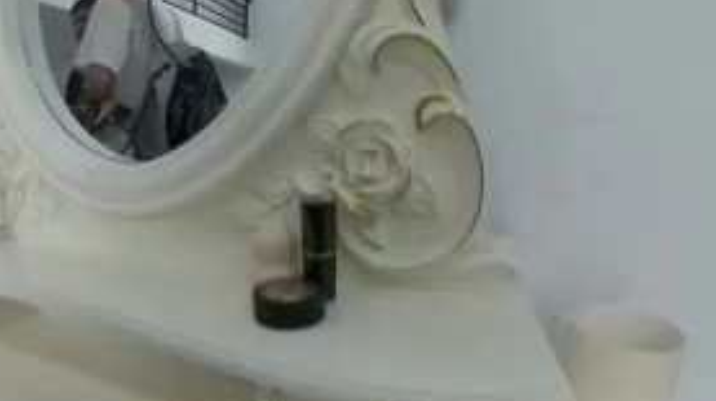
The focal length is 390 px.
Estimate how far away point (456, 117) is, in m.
0.264
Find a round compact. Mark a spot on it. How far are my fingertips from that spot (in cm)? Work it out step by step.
Where the fingertips would meet: pixel (309, 399), depth ~ 10.7 cm
Round compact: pixel (285, 303), depth ~ 23.8 cm
Forward = object depth - fingertip depth = 23.8 - 10.7 = 13.1 cm
Right of the fingertips ~ -2.3 cm
Down from the fingertips ~ 0.1 cm
Total distance = sqrt(forward**2 + right**2 + down**2) = sqrt(13.1**2 + (-2.3)**2 + 0.1**2) = 13.3 cm
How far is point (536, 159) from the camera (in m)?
0.307
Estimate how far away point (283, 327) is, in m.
0.237
